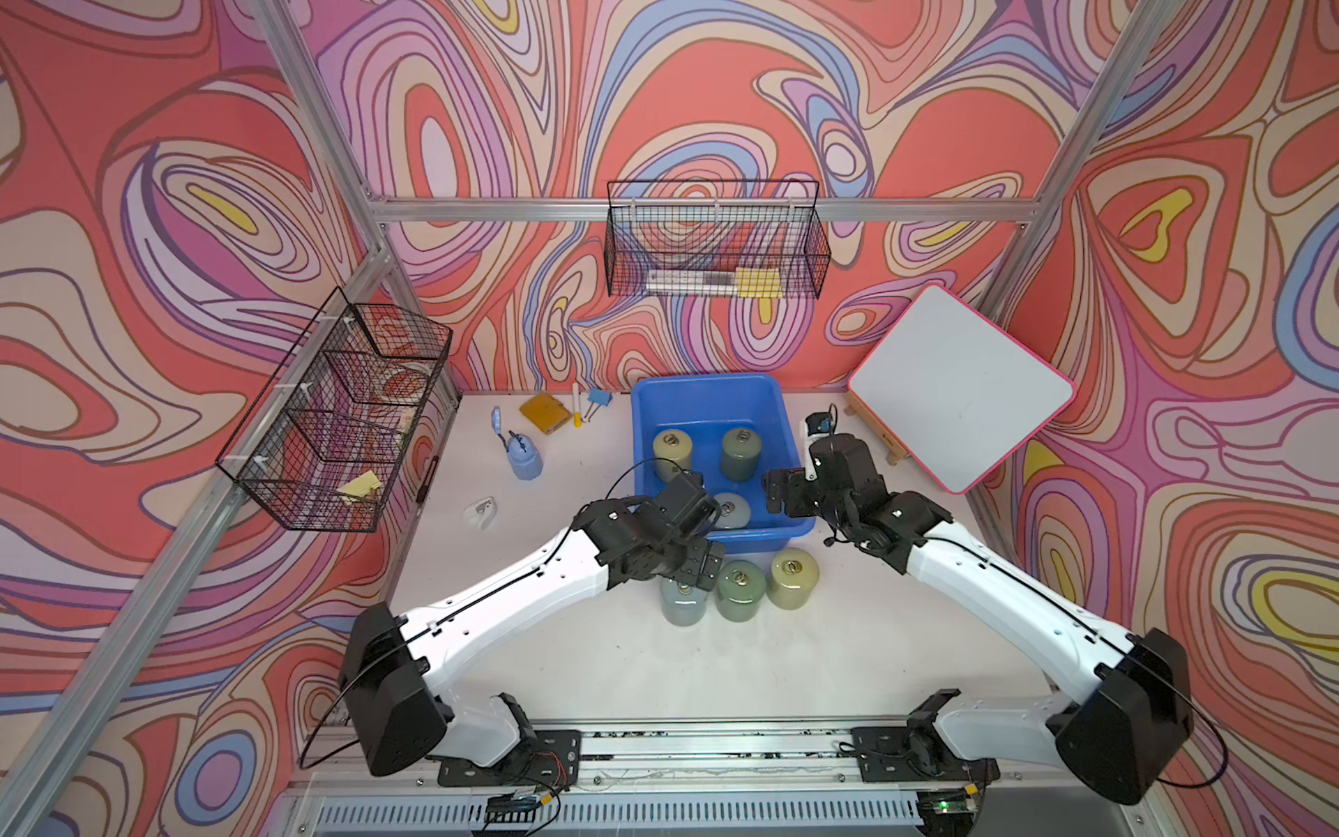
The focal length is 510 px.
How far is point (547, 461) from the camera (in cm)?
110.3
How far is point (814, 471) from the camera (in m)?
0.623
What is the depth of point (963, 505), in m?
1.032
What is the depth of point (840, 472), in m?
0.602
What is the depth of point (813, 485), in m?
0.705
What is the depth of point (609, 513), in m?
0.534
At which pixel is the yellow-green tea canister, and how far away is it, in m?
(794, 571), 0.836 m
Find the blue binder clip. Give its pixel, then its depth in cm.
(598, 397), 120.7 cm
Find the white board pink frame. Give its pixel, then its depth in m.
(958, 395), 1.143 m
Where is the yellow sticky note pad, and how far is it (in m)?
(547, 414), 1.173 m
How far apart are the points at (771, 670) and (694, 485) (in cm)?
43.3
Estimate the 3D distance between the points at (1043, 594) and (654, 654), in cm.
57.3
